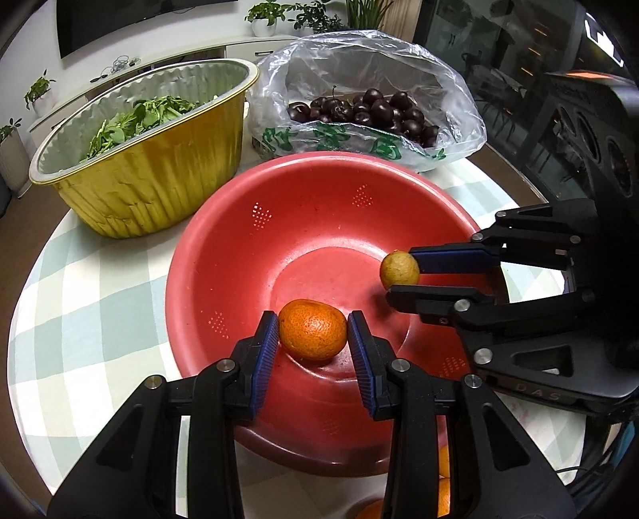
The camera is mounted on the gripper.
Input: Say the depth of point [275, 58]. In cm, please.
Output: It's about 18.2 centimeters away.
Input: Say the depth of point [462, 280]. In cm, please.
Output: It's about 14.4 centimeters away.
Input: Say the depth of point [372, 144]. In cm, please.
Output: It's about 19.9 centimeters away.
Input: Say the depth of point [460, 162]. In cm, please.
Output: It's about 32.0 centimeters away.
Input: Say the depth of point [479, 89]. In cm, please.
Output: It's about 156.3 centimeters away.
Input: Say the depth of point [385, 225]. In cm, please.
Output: It's about 19.1 centimeters away.
